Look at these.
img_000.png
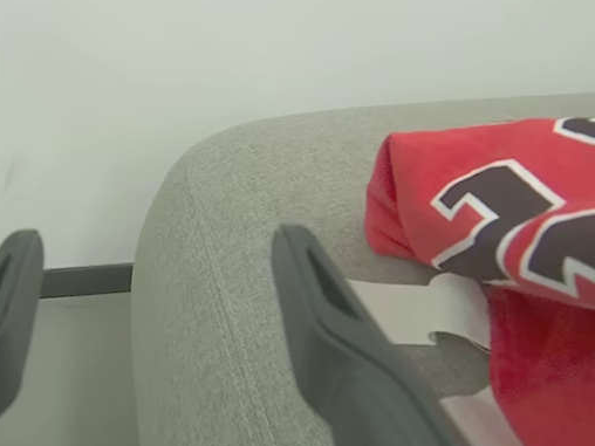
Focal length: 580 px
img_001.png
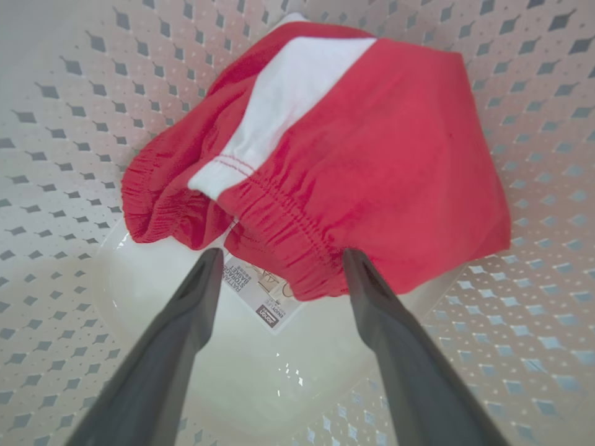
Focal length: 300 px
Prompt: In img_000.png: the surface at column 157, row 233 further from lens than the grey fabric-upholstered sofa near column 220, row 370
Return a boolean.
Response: true

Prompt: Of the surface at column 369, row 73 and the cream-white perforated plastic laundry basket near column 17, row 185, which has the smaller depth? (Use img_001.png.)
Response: Checking the surface at column 369, row 73 against the cream-white perforated plastic laundry basket near column 17, row 185, the one with less depth is the surface at column 369, row 73.

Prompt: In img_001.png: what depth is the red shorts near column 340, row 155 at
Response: The camera depth at the red shorts near column 340, row 155 is 12.1 cm.

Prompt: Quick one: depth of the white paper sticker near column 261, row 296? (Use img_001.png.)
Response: The range from the camera to the white paper sticker near column 261, row 296 is 23.8 cm.

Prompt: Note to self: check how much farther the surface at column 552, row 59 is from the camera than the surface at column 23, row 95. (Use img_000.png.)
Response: Along the optical axis, the surface at column 552, row 59 lies beyond the surface at column 23, row 95 by 17.8 cm.

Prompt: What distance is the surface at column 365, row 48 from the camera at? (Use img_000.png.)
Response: The surface at column 365, row 48 appears at a camera distance of 73.6 cm.

